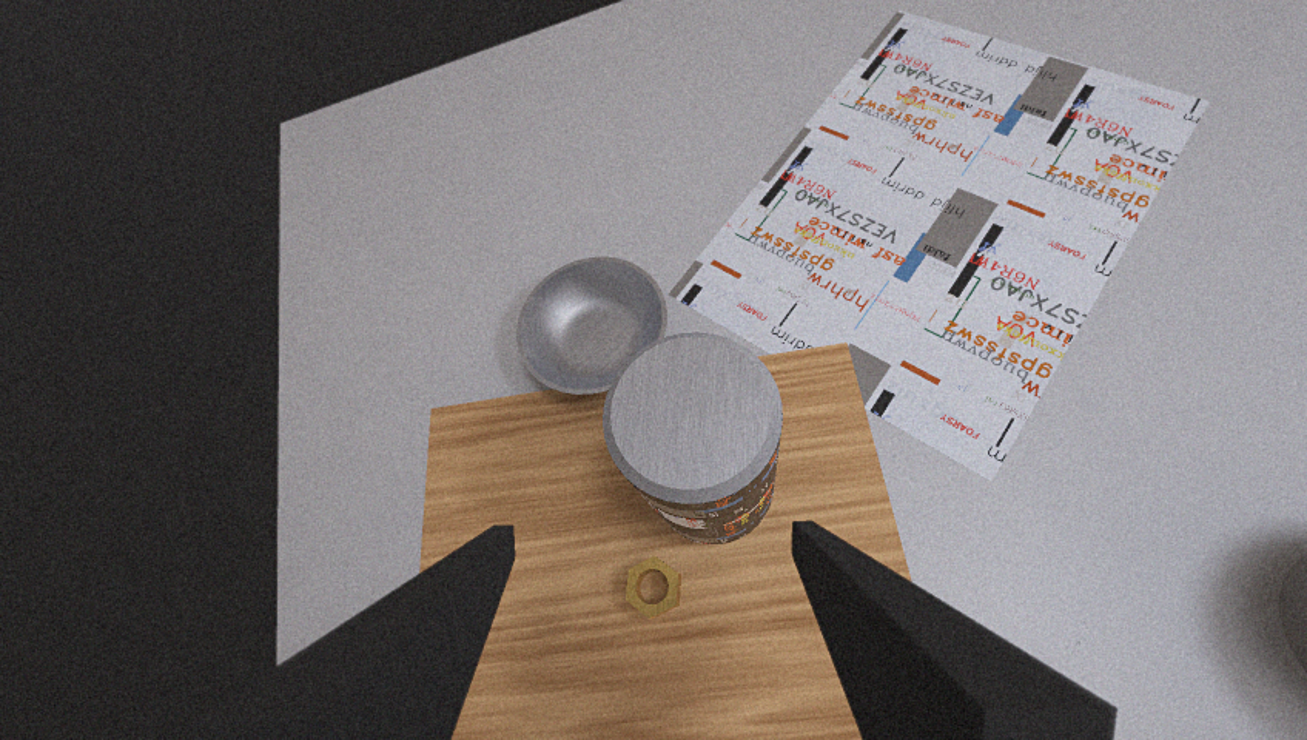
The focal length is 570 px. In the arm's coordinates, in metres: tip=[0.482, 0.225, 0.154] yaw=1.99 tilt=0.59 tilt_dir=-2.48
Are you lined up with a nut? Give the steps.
Nut: at (635, 588)
Going straight down, the gripper lands at: (707, 582)
Gap right in the picture ≈ -0.035 m
Gap up in the picture ≈ -0.003 m
Picture right, in the arm's axes = (cos(yaw), sin(yaw)) = (cos(1.99), sin(1.99)) = (-0.407, 0.913)
Picture up, in the arm's axes = (-sin(yaw), cos(yaw)) = (-0.913, -0.407)
Move = gap right × picture right + gap up × picture up = -0.035 × (-0.407, 0.913) + (-0.003) × (-0.913, -0.407) = (0.017, -0.031) m
Target = tip + move = (0.482, 0.225) + (0.017, -0.031) = (0.499, 0.194) m
Length of the move = √(0.017² + (-0.031)²) = 0.035 m
Lined up (within 0.02 m)? 0.035 ≥ 0.02, so no
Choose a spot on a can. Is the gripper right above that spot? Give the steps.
Can: at (697, 433)
Going straight down, the gripper lands at: (707, 582)
Gap right in the picture ≈ 0.008 m
Gap up in the picture ≈ 0.042 m
Picture right, in the arm's axes = (cos(yaw), sin(yaw)) = (cos(1.99), sin(1.99)) = (-0.407, 0.913)
Picture up, in the arm's axes = (-sin(yaw), cos(yaw)) = (-0.913, -0.407)
Move = gap right × picture right + gap up × picture up = 0.008 × (-0.407, 0.913) + 0.042 × (-0.913, -0.407) = (-0.042, -0.010) m
Target = tip + move = (0.482, 0.225) + (-0.042, -0.010) = (0.440, 0.215) m
Length of the move = √((-0.042)² + (-0.010)²) = 0.043 m
Lined up (within 0.02 m)? 0.043 ≥ 0.02, so no
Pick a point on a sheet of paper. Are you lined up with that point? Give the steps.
Sheet of paper: at (945, 227)
Going straight down, the gripper lands at: (707, 582)
Gap right in the picture ≈ 0.160 m
Gap up in the picture ≈ 0.204 m
Picture right, in the arm's axes = (cos(yaw), sin(yaw)) = (cos(1.99), sin(1.99)) = (-0.407, 0.913)
Picture up, in the arm's axes = (-sin(yaw), cos(yaw)) = (-0.913, -0.407)
Move = gap right × picture right + gap up × picture up = 0.160 × (-0.407, 0.913) + 0.204 × (-0.913, -0.407) = (-0.251, 0.063) m
Target = tip + move = (0.482, 0.225) + (-0.251, 0.063) = (0.231, 0.288) m
Length of the move = √((-0.251)² + 0.063²) = 0.259 m
Lined up (within 0.02 m)? 0.259 ≥ 0.02, so no
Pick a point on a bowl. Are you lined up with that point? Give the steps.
Bowl: at (589, 322)
Going straight down, the gripper lands at: (707, 582)
Gap right in the picture ≈ -0.067 m
Gap up in the picture ≈ 0.158 m
Picture right, in the arm's axes = (cos(yaw), sin(yaw)) = (cos(1.99), sin(1.99)) = (-0.407, 0.913)
Picture up, in the arm's axes = (-sin(yaw), cos(yaw)) = (-0.913, -0.407)
Move = gap right × picture right + gap up × picture up = -0.067 × (-0.407, 0.913) + 0.158 × (-0.913, -0.407) = (-0.117, -0.125) m
Target = tip + move = (0.482, 0.225) + (-0.117, -0.125) = (0.365, 0.100) m
Length of the move = √((-0.117)² + (-0.125)²) = 0.171 m
Lined up (within 0.02 m)? 0.171 ≥ 0.02, so no
